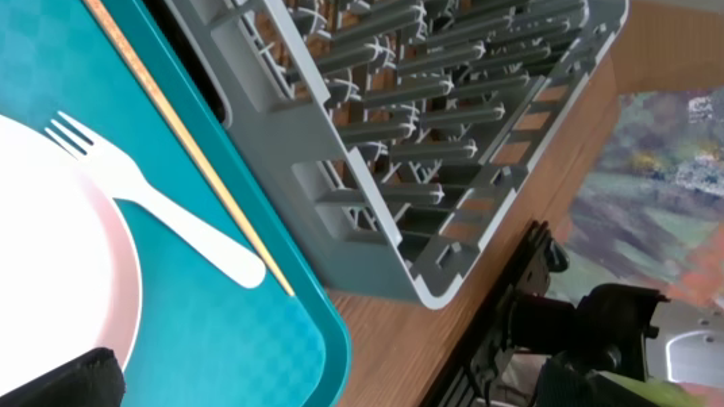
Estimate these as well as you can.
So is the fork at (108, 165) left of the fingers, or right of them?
left

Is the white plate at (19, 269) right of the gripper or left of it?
left

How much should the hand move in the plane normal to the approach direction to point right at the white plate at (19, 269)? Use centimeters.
left: 15.4, down: 4.7

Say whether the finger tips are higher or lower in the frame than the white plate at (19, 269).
lower

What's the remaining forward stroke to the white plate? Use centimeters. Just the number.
11.1

